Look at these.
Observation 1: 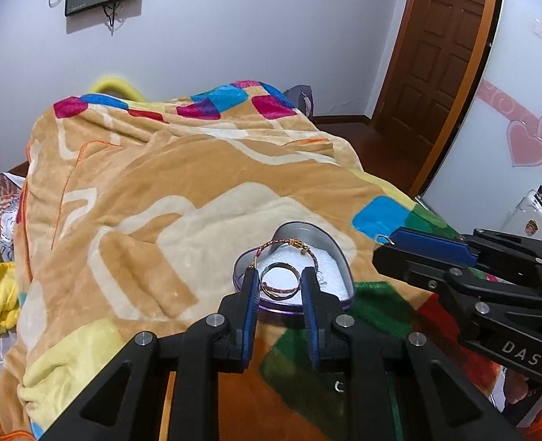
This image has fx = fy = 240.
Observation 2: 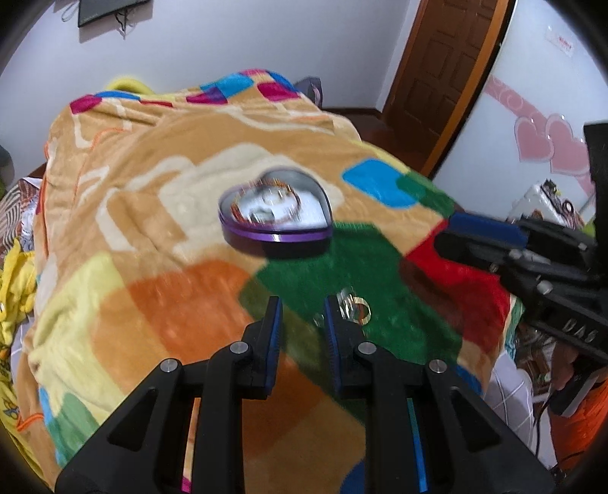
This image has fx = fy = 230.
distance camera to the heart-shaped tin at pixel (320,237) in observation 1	22.6 centimetres
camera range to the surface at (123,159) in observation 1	33.7 centimetres
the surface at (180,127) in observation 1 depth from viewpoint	50.0 centimetres
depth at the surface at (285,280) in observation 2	18.9 centimetres
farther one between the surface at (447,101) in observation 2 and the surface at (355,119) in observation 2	the surface at (355,119) in observation 2
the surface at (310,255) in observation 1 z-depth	22.0 centimetres
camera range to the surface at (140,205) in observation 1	25.3 centimetres
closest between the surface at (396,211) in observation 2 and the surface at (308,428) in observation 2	the surface at (308,428) in observation 2
